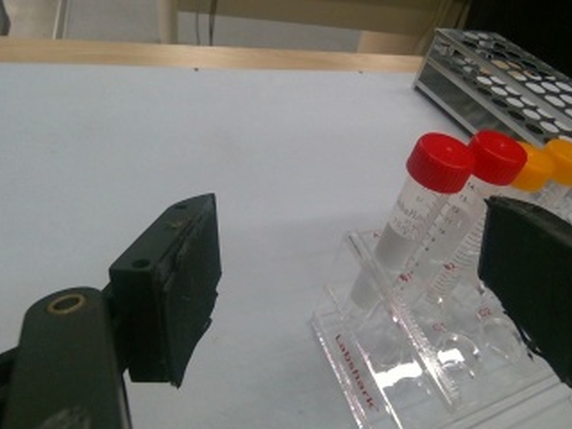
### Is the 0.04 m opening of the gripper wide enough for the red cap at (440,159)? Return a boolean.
true

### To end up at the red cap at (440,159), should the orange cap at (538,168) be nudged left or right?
left

